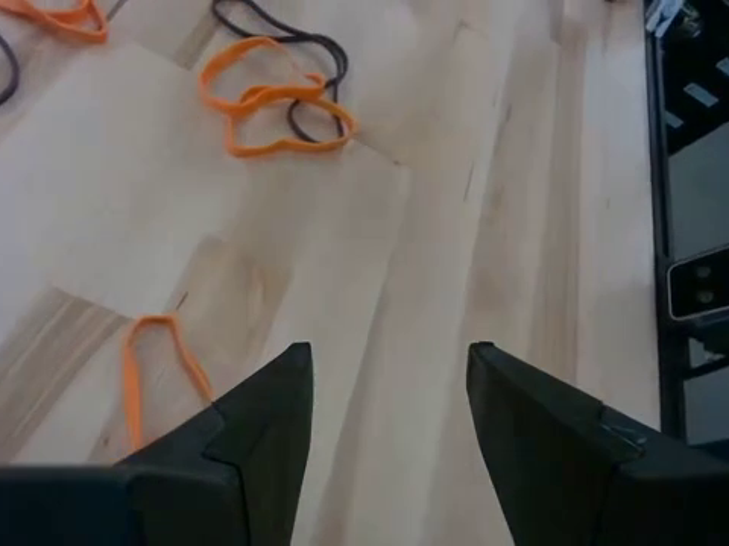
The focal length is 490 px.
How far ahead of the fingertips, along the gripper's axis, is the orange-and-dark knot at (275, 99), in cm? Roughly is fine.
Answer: Roughly 18 centimeters.
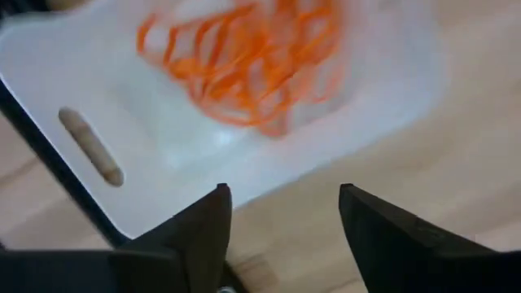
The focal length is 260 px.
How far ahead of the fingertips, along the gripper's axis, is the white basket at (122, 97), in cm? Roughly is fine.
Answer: Roughly 12 centimeters.
